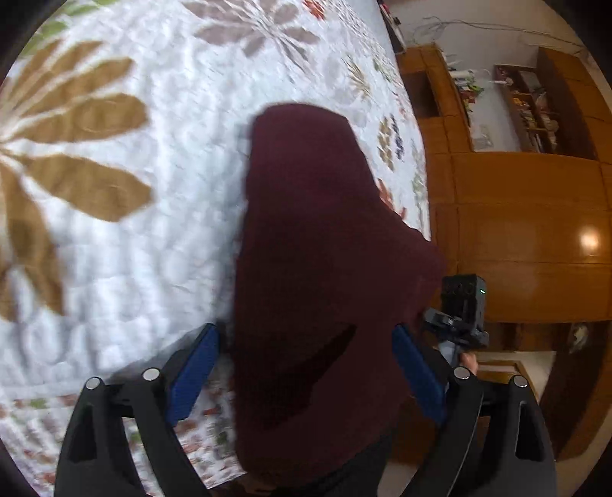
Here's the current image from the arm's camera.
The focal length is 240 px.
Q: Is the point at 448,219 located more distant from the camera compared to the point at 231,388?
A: Yes
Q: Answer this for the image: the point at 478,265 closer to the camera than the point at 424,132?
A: Yes
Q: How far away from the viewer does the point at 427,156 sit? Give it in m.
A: 1.39
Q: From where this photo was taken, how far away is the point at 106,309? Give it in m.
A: 0.07
